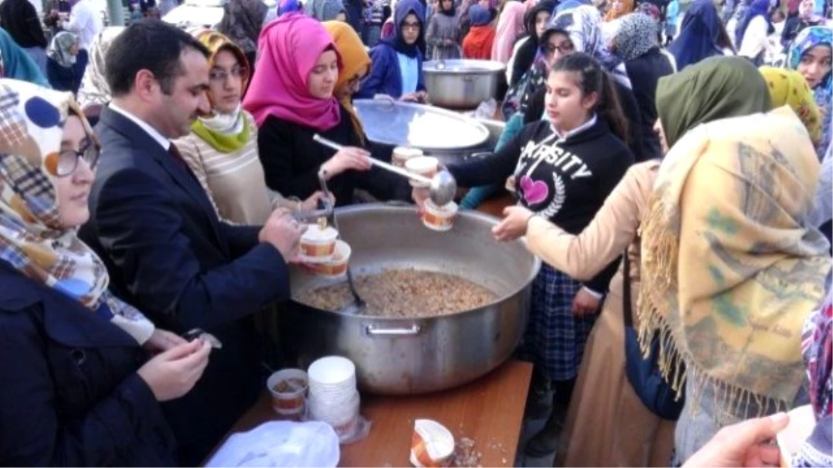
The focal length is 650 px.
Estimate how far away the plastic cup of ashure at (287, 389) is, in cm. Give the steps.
Edges: (287, 368), (287, 416)
Physical span ≈ 10.7 cm
Span in the image = 416 - 368 = 48 px
Distance from the camera = focal length × physical span / span in the image = 650 × 10.7 / 48 = 144.9 cm
